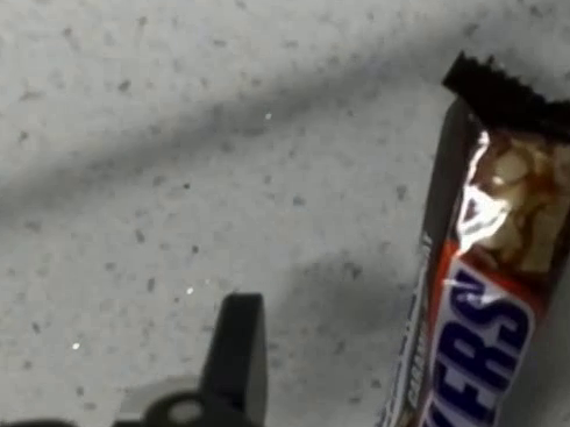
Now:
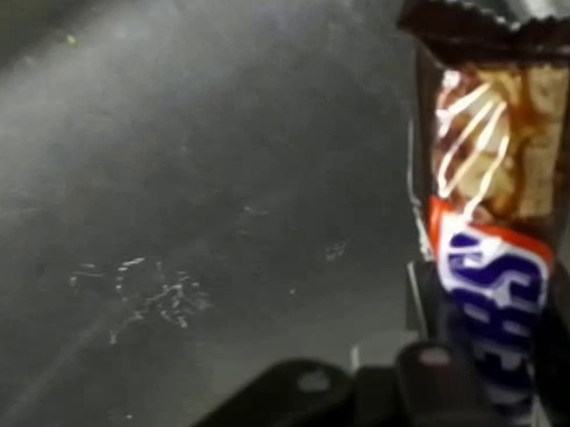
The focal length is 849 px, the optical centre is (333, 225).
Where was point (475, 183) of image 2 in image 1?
moved
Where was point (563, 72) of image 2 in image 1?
moved
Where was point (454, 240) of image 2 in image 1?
moved
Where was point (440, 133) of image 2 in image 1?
moved
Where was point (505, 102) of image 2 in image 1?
moved
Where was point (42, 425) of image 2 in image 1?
out of view
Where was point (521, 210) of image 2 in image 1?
moved
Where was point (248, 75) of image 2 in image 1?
out of view
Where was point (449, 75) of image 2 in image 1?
moved
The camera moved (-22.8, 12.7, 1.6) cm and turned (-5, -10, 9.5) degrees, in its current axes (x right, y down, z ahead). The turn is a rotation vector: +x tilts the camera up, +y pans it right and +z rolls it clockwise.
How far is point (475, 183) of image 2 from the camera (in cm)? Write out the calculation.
In image 1: it moved, so can't triangulate
Depth ≈ 14.4 cm
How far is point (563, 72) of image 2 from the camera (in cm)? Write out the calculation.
In image 1: it moved, so can't triangulate
Depth ≈ 13.8 cm
